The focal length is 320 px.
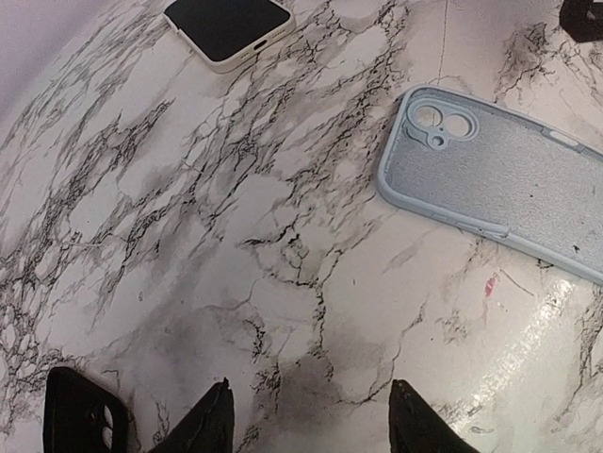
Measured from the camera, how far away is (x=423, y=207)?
0.481 ft

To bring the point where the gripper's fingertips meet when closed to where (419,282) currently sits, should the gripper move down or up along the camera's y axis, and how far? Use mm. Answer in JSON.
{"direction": "up", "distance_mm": 30}

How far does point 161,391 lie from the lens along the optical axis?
151 millimetres

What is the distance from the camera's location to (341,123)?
6.89 inches

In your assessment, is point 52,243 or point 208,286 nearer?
point 208,286

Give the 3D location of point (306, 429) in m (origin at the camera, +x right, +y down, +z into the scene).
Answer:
(0.000, 0.093, 0.132)

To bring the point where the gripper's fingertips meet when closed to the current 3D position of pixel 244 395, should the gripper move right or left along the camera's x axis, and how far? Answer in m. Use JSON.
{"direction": "left", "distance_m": 0.032}

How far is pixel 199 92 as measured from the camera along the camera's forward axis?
0.683 ft

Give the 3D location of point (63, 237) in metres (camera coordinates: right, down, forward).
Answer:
(-0.192, 0.003, 0.200)

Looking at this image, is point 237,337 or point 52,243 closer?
point 237,337

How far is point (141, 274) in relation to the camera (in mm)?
174

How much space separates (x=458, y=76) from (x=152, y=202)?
0.694 ft

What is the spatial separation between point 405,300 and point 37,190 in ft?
1.069

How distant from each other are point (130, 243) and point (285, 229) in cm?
10.4

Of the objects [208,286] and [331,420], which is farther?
[208,286]

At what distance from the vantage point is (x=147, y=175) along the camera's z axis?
195mm

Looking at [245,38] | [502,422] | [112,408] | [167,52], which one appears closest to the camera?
[502,422]

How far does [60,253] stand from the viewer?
7.73 inches

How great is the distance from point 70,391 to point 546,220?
0.305 meters

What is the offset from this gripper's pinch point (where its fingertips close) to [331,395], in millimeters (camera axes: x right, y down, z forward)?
(10, 23, 42)

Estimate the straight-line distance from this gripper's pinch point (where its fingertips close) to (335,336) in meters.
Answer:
0.052

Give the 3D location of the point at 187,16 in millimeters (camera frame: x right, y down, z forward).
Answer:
(-108, -195, 228)

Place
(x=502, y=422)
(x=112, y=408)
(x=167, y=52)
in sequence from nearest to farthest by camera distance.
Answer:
1. (x=502, y=422)
2. (x=112, y=408)
3. (x=167, y=52)

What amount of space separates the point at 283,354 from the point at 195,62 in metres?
0.223

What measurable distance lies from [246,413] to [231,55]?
0.736 ft

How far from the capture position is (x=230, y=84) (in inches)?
8.00

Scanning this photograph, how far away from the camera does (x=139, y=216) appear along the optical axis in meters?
0.186
